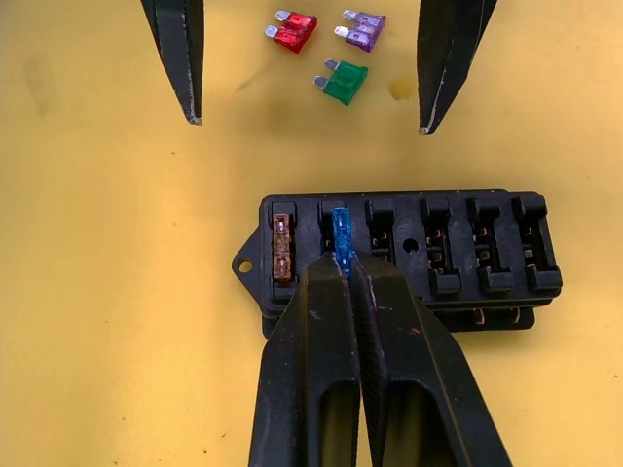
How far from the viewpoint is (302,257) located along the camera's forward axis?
110mm

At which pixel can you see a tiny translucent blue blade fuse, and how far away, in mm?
(341, 231), 107 mm

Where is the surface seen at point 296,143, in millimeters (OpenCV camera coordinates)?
(-6, -36, 153)

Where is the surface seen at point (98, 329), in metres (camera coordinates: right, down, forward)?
(-0.072, 0.033, 0.127)

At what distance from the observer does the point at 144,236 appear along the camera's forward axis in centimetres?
13.7

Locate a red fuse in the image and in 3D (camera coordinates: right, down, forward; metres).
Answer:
[291, 30], at (-0.009, -0.089, 0.165)

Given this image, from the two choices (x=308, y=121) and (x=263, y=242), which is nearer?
(x=263, y=242)

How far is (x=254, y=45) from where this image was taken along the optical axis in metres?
0.167

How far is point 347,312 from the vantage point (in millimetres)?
68

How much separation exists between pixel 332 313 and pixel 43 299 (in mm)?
115

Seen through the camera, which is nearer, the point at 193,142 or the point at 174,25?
the point at 174,25

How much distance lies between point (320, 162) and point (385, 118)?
0.116 feet

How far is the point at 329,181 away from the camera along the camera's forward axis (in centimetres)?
14.8

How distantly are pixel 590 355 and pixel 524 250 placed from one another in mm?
53

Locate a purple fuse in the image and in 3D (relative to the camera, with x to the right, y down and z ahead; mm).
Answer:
(361, 26), at (23, -94, 171)

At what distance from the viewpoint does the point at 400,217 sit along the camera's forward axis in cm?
11.5

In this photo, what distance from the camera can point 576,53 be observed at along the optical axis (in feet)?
0.581

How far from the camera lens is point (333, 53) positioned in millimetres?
169

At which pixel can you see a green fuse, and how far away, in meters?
(343,82), 0.159 meters

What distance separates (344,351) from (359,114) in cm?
12.1

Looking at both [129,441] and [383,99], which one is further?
[383,99]
